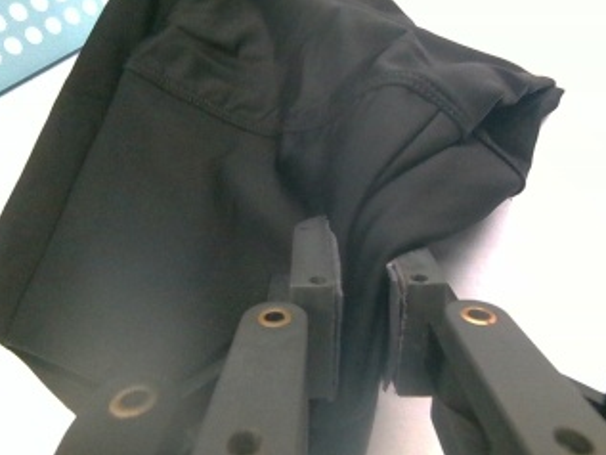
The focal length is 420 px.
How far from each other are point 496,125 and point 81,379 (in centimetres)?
17.6

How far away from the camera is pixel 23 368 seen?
0.160 metres

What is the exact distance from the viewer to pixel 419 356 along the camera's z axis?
82 mm

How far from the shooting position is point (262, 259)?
0.170 meters

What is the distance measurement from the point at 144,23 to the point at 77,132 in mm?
68

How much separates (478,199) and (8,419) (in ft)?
0.577

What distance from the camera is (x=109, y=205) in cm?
18.4

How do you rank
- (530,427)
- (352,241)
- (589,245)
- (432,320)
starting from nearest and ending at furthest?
(530,427) → (432,320) → (352,241) → (589,245)

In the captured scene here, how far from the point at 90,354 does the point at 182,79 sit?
0.129m

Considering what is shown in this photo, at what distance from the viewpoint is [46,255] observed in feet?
0.594

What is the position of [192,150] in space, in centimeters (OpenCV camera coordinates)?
(-5.0, -3.5, 18.9)

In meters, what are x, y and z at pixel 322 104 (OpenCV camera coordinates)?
(0.008, -0.052, 0.174)

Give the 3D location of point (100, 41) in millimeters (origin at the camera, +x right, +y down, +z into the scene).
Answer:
(-102, -94, 210)

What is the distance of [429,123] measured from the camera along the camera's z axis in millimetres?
123

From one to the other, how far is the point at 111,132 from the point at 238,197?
7.2cm

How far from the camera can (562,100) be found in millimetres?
206

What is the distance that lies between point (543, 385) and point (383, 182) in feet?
0.238

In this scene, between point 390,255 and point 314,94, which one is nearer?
point 390,255

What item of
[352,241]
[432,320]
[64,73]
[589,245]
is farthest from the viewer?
[64,73]

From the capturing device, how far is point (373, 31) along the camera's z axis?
17.5 cm

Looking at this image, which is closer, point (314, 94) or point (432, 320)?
point (432, 320)

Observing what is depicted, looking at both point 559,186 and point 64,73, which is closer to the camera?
point 559,186

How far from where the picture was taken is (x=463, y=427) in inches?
2.54
